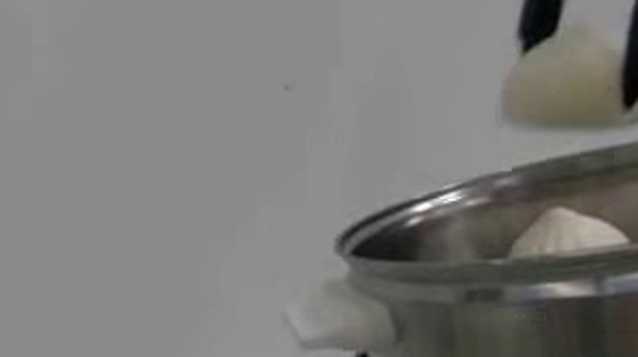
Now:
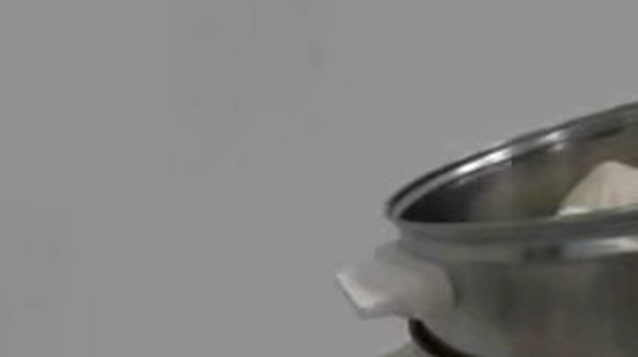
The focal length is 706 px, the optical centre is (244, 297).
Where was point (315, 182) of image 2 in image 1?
[282, 210]
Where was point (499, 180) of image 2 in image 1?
[449, 221]
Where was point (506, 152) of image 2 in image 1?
[459, 194]
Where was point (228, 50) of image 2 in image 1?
[201, 74]
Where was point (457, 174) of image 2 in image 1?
[409, 213]
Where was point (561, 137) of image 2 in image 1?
[515, 182]
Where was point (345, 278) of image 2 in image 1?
[292, 311]
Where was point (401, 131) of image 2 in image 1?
[368, 164]
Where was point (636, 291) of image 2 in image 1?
[567, 337]
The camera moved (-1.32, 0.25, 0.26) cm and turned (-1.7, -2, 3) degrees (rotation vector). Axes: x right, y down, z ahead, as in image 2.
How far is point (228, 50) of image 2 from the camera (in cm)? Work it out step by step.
Same point in image 1: (201, 74)
Lens distortion: small
With the camera's turn undone = (201, 74) rotated by (1.7, 2, -3) degrees = (213, 53)
Shift in x = 213 - 228 = -15 px
Pixels from centre = 213 - 244 = -31 px
Depth = (focal length * move right - pixels from centre * move ahead) / shift = (706 * (-1.32) - (-31) * 0.26) / (-15) = (-931.92 - (-8.06)) / (-15) = -923.86 / (-15) = 61.6 cm
